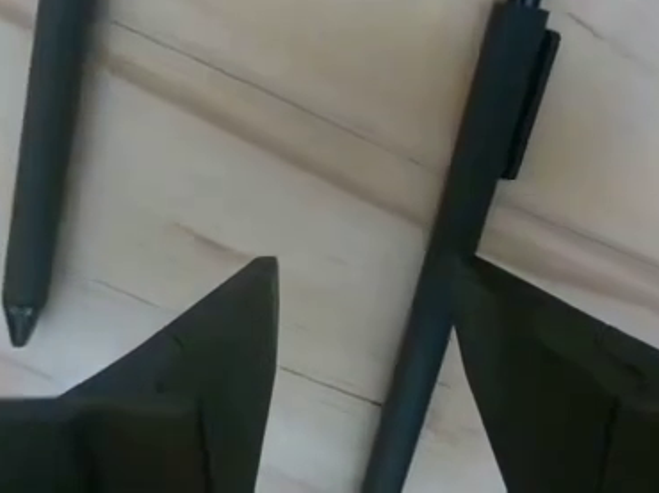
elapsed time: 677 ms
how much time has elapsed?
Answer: 677 ms have elapsed.
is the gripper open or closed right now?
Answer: the gripper is open, with a gap between its fingers.
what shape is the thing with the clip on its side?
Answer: long, thin and straight
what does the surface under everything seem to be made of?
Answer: it looks like pale wood.
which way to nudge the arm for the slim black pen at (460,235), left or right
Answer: right
